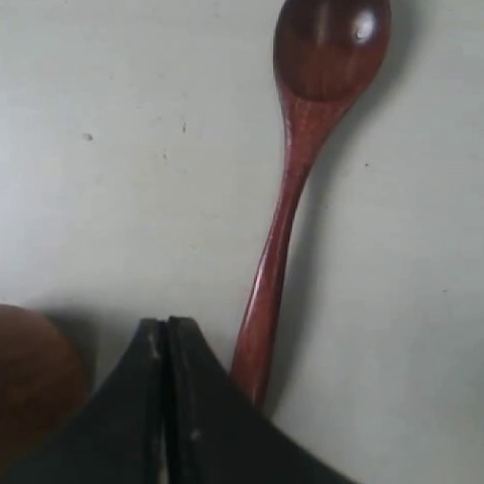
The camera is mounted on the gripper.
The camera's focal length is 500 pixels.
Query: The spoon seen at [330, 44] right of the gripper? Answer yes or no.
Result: yes
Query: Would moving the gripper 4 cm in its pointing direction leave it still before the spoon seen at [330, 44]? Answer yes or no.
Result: yes
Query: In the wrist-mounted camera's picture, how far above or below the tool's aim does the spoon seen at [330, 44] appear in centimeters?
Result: up 6.9 cm
